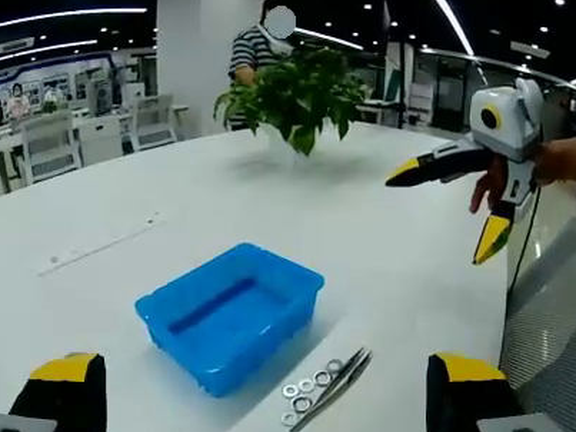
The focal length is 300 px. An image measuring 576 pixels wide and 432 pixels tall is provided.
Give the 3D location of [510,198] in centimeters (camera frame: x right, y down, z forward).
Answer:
(23.3, -2.0, 25.2)

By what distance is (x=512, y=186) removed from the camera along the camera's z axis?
0.822 feet

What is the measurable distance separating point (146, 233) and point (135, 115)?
102.83 inches

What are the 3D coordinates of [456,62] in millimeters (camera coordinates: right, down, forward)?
(3430, -3068, 4804)

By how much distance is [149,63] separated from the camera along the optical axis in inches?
198.32

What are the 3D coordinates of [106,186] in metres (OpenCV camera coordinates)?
(-0.483, -0.082, 0.702)

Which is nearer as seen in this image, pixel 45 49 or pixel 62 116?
pixel 62 116

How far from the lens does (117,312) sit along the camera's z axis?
314 millimetres

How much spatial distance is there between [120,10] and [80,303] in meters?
5.424

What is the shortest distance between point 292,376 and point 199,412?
9.4 cm

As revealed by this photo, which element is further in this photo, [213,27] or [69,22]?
[69,22]

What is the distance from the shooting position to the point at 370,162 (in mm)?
981

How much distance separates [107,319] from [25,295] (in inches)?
6.52

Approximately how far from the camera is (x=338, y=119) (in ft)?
2.447

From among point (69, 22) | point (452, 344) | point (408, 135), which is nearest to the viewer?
point (452, 344)

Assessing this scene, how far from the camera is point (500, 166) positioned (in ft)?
0.869

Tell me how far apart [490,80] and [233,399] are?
661.2 cm

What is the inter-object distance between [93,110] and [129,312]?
3294 millimetres

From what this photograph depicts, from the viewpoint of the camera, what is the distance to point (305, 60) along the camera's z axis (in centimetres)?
75.9

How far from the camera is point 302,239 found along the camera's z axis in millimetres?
499

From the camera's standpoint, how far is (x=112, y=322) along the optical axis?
296 mm

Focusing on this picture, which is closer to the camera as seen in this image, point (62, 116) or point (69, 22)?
point (62, 116)

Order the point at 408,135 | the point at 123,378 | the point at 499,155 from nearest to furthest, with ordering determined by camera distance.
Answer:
the point at 123,378 < the point at 499,155 < the point at 408,135
